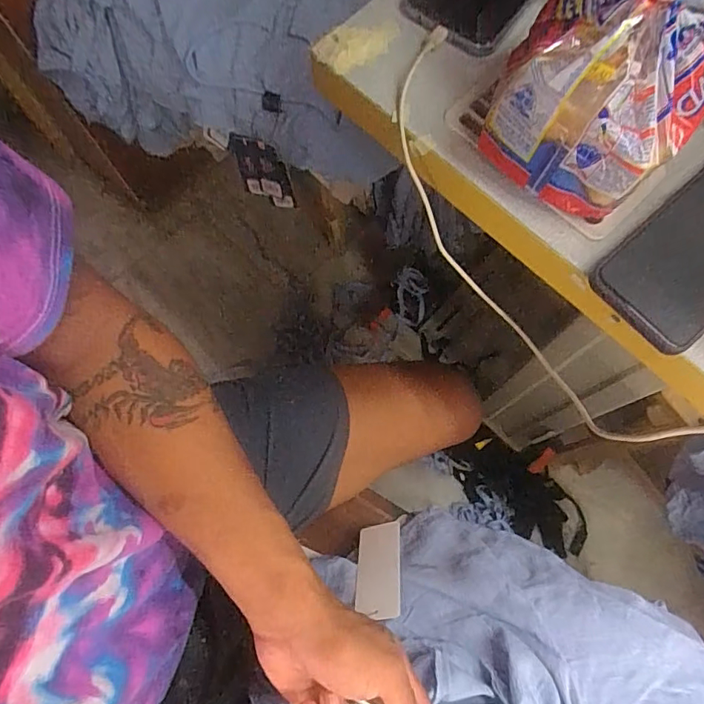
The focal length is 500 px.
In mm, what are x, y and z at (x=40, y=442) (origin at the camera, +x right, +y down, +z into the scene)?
(-143, 43, 232)

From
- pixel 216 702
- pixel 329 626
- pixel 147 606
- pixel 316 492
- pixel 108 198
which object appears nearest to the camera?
pixel 329 626

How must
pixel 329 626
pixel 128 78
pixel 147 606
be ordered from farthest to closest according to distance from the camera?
pixel 128 78 > pixel 147 606 > pixel 329 626

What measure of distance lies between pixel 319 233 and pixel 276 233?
0.111 m

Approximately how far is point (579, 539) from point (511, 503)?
0.516ft

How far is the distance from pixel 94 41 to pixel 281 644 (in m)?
0.823

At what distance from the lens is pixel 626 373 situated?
54.1 cm

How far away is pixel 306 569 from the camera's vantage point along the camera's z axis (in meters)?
0.311

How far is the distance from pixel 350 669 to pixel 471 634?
0.607 ft

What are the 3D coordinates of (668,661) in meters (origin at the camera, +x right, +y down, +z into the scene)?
(0.293, 0.287, 0.422)

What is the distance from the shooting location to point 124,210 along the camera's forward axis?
1.152 metres

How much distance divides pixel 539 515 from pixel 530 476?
0.275ft

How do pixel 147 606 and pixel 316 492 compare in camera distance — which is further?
pixel 316 492

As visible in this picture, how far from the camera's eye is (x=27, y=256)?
0.795ft

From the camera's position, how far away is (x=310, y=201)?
3.419 ft

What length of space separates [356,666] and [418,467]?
746mm

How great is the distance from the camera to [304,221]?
43.39 inches

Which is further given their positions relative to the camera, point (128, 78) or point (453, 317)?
point (453, 317)

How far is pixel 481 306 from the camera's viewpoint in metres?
1.046

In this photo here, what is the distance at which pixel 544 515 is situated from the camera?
38.19 inches

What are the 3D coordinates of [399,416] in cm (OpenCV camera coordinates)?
(5.4, 7.3, 53.8)

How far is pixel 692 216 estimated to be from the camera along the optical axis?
0.337 m
